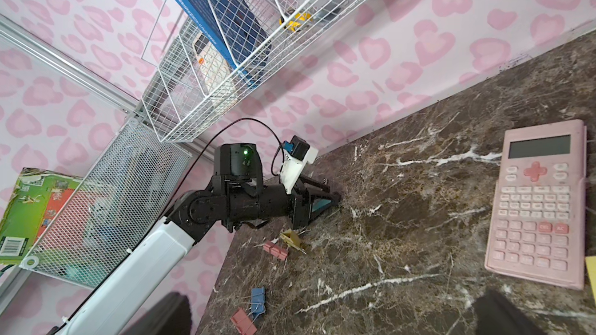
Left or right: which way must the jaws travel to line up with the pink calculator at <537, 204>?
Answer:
Right.
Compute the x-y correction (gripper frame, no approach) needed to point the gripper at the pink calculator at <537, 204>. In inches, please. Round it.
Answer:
8 in to the right, then 4 in down.
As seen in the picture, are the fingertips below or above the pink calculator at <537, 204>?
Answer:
Below.
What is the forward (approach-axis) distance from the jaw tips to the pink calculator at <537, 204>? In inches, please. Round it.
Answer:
7 in.
